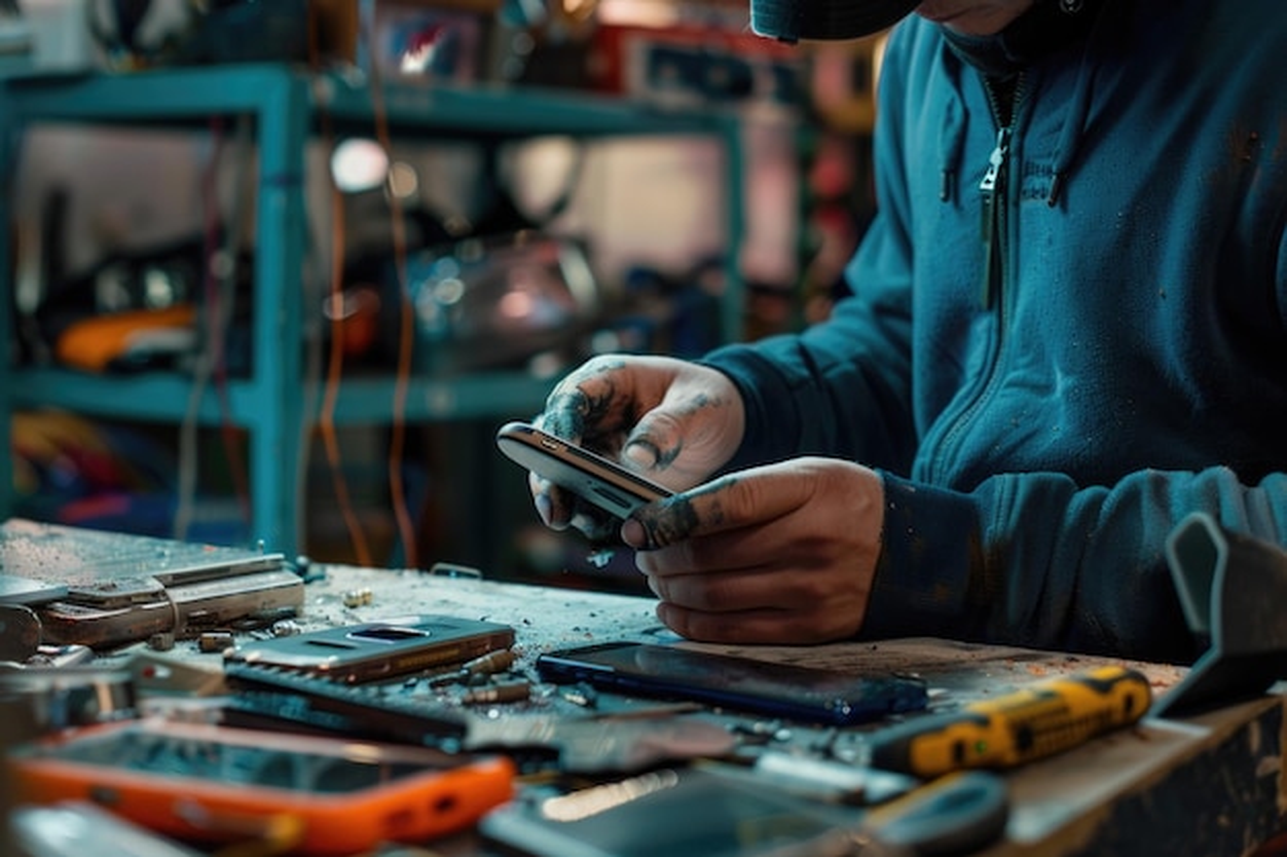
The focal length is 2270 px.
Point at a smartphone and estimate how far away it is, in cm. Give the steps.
Pixel: (734, 683)
Edges: (537, 658), (928, 703)
Size in pixels = √((928 − 537)² + (703 − 658)²) = 394 px
Physical size ≈ 14.0 cm
Distance from the camera = focal length × physical size ÷ size in pixels = 2270 × 14.0 ÷ 394 = 80.7 cm
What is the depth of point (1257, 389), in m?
1.001
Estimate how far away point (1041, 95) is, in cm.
105.3
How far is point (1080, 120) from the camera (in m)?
1.027
